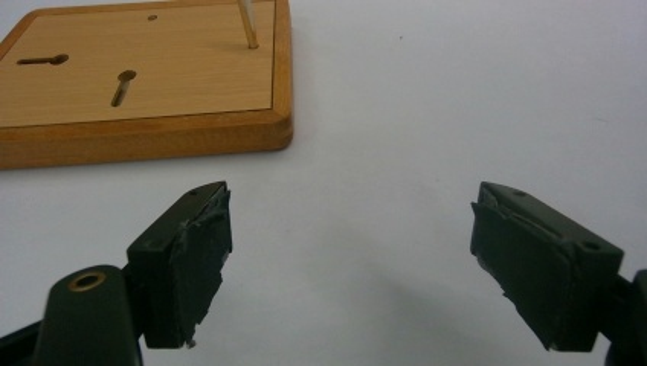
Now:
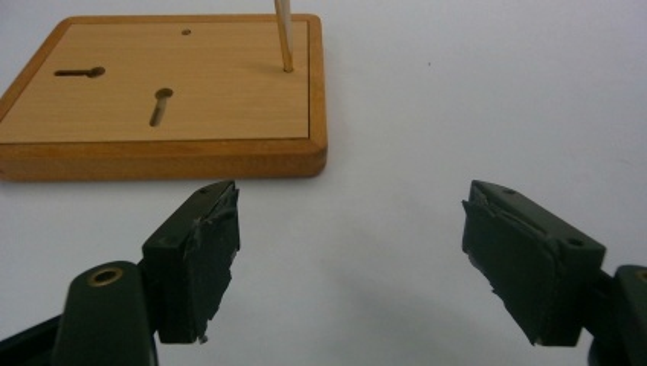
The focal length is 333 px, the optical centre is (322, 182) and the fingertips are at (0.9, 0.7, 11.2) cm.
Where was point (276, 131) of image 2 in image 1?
[239, 104]
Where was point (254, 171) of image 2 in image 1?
[218, 146]
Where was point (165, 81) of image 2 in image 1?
[129, 64]
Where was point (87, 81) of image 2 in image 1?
[50, 68]
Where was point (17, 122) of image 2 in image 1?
out of view
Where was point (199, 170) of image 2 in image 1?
[162, 147]
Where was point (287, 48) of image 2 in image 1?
[250, 25]
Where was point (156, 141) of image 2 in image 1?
[116, 120]
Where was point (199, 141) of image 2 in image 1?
[160, 117]
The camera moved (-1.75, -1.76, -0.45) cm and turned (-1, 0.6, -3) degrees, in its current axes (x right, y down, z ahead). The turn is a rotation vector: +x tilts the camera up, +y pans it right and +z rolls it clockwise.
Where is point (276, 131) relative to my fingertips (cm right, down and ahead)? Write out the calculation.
Same point in image 1: (239, 104)
Lens distortion: small
Without the rotation = (239, 104) rotated by (1, -0.6, 3) degrees = (239, 93)
Shift in y = 93 - 131 = -38 px
Pixels from centre = 93 - 182 = -89 px
Depth = (focal length * move down - pixels from centre * move ahead) / shift = (333 * (-1.76) - (-89) * (-0.45)) / (-38) = (-586.08 - 40.05) / (-38) = -626.13 / (-38) = 16.5 cm
Right of the camera = (x - centre x) * depth / focal length = (276 - 322) * 16.5 / 333 = -2.3 cm
Down from the camera = (y - centre y) * depth / focal length = (131 - 182) * 16.5 / 333 = -2.5 cm
Offset = (right, down, depth) - fingertips = (-2.3, -2.5, 16.5) - (0.9, 0.7, 11.2) = (-3.2, -3.2, 5.3) cm
Would closing now pinch that exact spot? no
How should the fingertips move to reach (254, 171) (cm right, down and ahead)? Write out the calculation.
Same point in image 1: (218, 146)
Lens distortion: small
Without the rotation = (218, 146) rotated by (1, -0.6, 3) degrees = (216, 134)
Shift in x = 216 - 254 = -38 px
Pixels from centre = 216 - 322 = -106 px
Depth = (focal length * move right - pixels from centre * move ahead) / shift = (333 * (-1.75) - (-106) * (-0.45)) / (-38) = (-582.75 - 47.7) / (-38) = -630.45 / (-38) = 16.6 cm
Right of the camera = (x - centre x) * depth / focal length = (254 - 322) * 16.6 / 333 = -3.4 cm
Down from the camera = (y - centre y) * depth / focal length = (171 - 182) * 16.6 / 333 = -0.5 cm
Offset = (right, down, depth) - fingertips = (-3.4, -0.5, 16.6) - (0.9, 0.7, 11.2) = (-4.3, -1.2, 5.4) cm
Would closing now pinch that exact spot? no
